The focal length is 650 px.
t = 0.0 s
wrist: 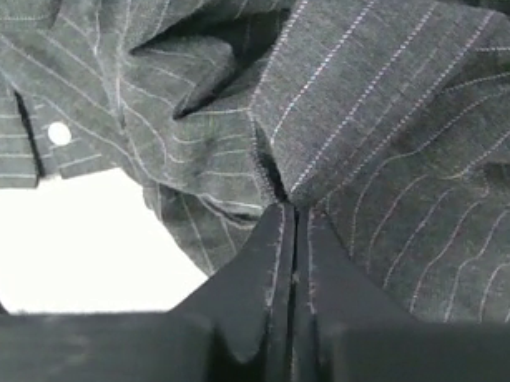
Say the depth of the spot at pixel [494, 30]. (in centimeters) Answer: 14.0 cm
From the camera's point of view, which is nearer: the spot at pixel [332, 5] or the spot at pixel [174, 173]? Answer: the spot at pixel [332, 5]
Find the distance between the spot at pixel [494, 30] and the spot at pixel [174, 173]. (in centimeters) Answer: 12.0 cm
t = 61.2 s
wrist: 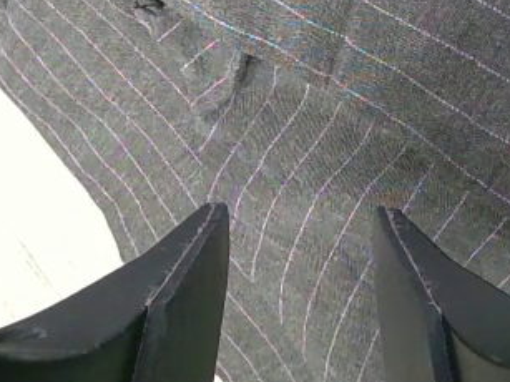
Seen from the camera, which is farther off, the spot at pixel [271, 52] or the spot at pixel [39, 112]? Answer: the spot at pixel [39, 112]
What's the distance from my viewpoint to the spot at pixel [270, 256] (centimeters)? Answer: 22.1 cm
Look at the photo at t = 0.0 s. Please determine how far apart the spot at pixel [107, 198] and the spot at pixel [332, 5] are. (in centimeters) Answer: 24.3 cm
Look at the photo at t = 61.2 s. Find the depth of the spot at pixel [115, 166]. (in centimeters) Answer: 24.8 cm
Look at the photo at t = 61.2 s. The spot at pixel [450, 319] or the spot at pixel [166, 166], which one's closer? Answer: the spot at pixel [450, 319]
